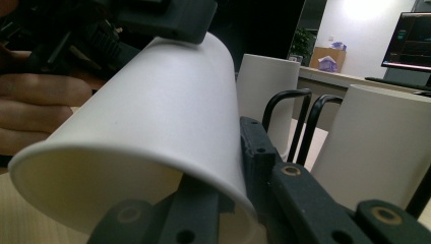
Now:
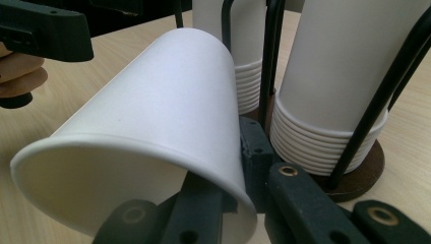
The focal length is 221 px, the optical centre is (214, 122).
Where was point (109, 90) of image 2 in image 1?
moved
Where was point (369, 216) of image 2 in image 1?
on the gripper
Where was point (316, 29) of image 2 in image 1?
[351, 140]
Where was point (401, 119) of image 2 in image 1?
hidden
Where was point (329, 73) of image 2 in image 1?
[363, 178]
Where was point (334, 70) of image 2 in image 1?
[368, 176]
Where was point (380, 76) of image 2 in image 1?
[409, 188]
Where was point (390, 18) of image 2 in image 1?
[416, 143]
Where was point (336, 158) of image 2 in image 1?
out of view
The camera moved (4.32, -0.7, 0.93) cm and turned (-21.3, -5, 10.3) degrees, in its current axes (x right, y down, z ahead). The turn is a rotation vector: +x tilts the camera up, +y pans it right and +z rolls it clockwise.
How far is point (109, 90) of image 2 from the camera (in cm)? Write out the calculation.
Match in image 1: it moved, so can't triangulate
Depth ≈ 7.7 cm
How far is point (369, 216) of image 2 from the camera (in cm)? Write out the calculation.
Match in image 1: it moves with the camera, so can't triangulate
Depth ≈ 5.3 cm
